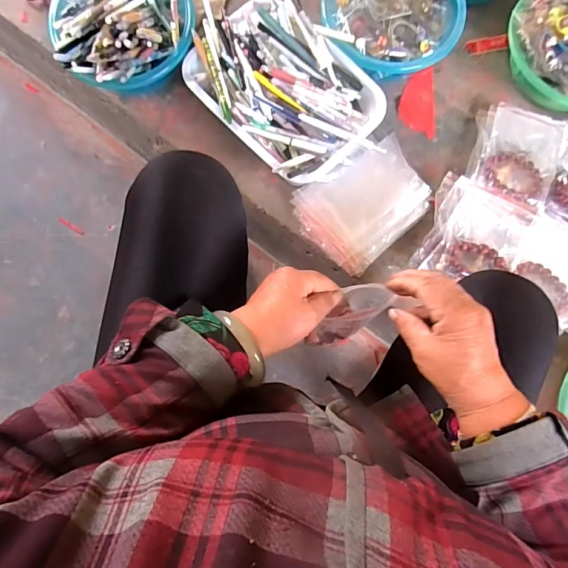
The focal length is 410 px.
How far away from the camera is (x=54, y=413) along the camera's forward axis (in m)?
0.273

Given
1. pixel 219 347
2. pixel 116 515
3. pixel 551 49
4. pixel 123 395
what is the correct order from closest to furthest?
1. pixel 116 515
2. pixel 123 395
3. pixel 219 347
4. pixel 551 49

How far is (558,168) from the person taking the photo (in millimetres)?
712

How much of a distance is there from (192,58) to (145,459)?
2.085 feet

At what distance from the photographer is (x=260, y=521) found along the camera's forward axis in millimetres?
180

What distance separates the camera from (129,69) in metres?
0.650

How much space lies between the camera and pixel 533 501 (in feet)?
0.975

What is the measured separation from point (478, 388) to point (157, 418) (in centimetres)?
25.1

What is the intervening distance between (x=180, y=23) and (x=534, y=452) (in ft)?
2.373

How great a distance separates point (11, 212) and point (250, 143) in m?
0.543

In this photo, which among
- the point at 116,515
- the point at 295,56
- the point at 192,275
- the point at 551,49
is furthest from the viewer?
the point at 551,49

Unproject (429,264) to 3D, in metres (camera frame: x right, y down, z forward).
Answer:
(0.221, -0.027, 0.652)

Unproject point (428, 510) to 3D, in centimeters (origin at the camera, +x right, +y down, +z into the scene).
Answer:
(7.8, 12.4, 21.8)

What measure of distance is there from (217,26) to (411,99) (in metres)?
0.345

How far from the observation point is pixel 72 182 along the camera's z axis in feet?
2.799

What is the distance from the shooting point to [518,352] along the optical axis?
42.9 centimetres

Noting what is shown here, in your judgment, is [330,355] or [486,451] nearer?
[486,451]

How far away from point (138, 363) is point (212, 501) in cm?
15.6

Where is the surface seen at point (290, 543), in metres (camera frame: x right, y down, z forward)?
(0.002, 0.117, 0.175)

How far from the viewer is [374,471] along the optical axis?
0.228 m

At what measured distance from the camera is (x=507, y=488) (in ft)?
1.015

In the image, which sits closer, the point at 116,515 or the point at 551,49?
the point at 116,515
